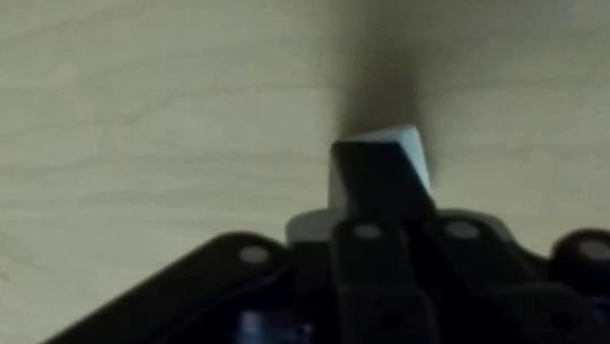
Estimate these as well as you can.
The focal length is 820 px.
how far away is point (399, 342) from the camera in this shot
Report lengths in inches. 3.9 inches.
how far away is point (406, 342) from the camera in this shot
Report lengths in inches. 3.9 inches.
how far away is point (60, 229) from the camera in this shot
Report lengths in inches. 7.2 inches.
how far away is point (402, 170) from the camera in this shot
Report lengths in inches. 6.1 inches.
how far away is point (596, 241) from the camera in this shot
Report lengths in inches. 5.1 inches.
